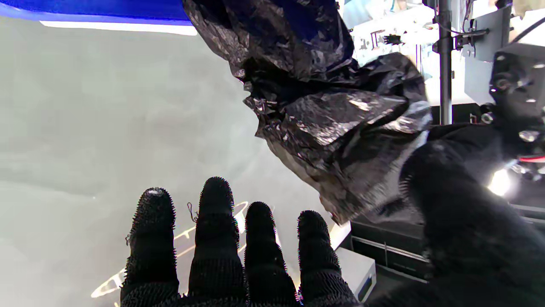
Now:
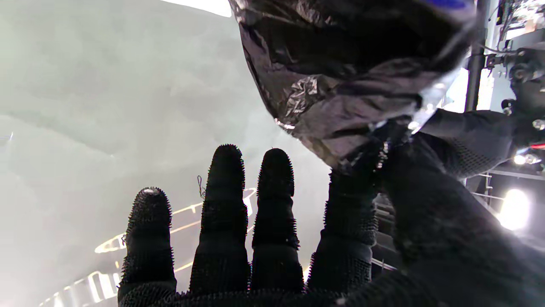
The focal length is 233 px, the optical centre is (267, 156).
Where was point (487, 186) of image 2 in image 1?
hidden
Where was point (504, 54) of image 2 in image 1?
[470, 34]
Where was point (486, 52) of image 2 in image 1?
[453, 34]
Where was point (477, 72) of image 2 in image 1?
[447, 55]
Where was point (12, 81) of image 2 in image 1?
out of view
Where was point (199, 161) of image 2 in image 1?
[185, 186]
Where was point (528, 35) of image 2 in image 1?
[491, 14]
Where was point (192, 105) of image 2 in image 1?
[170, 131]
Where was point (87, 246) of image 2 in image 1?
[82, 292]
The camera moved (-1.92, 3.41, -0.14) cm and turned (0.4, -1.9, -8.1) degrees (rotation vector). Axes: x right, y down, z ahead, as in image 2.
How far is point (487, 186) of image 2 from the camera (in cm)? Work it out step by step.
Match in image 1: hidden, so can't triangulate
Estimated depth ≈ 362.3 cm
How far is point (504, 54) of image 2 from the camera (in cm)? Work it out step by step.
Match in image 1: (470, 34)
Lens distortion: too large to triangulate
Estimated depth ≈ 71.8 cm
